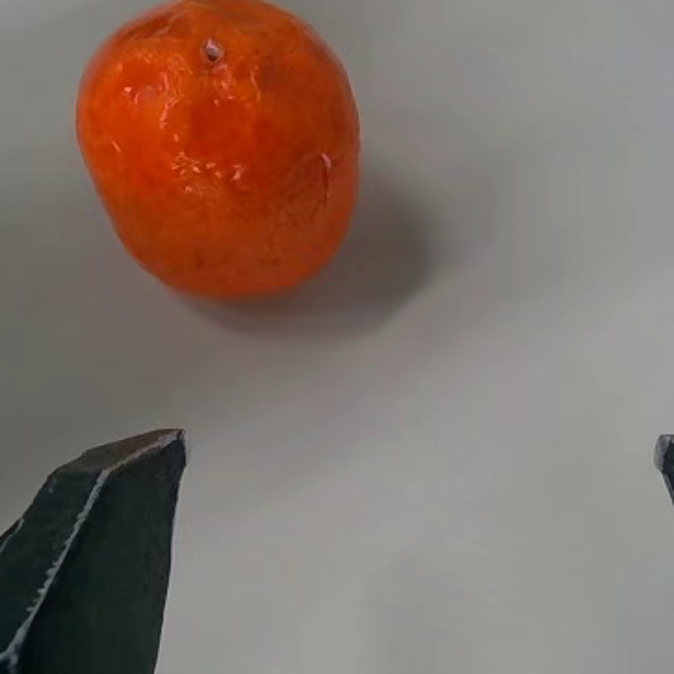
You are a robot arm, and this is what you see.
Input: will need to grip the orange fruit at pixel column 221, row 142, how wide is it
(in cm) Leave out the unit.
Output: 6.3
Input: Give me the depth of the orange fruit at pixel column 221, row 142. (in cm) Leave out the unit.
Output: 15.4
